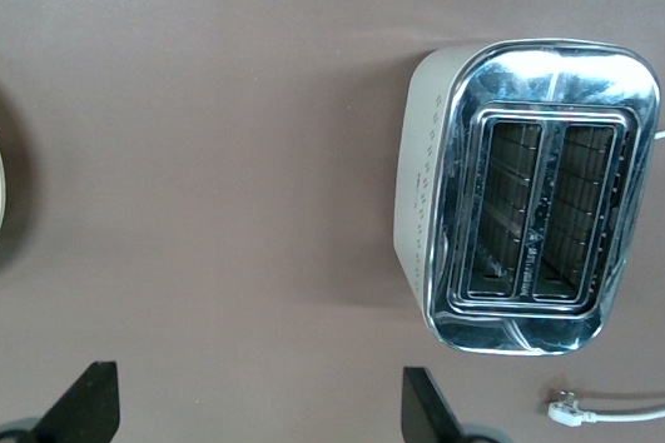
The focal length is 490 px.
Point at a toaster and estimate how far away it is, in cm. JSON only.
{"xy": [527, 134], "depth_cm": 36.2}
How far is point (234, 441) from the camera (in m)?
0.65
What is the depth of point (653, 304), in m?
0.57
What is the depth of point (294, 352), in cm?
60.7
